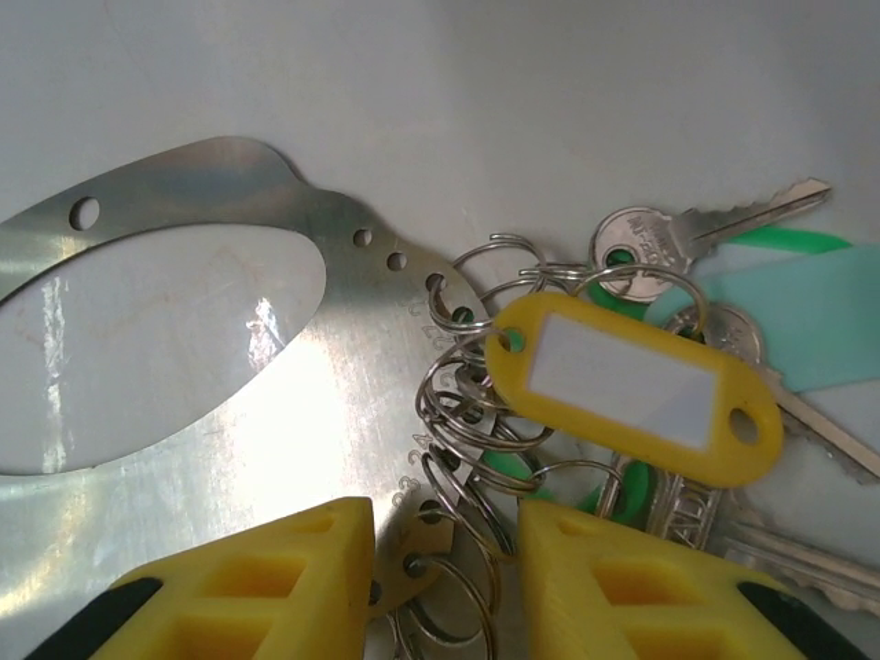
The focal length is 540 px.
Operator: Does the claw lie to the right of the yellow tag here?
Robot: no
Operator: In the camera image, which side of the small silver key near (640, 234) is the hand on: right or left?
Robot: left
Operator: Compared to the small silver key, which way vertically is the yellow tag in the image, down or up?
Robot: down
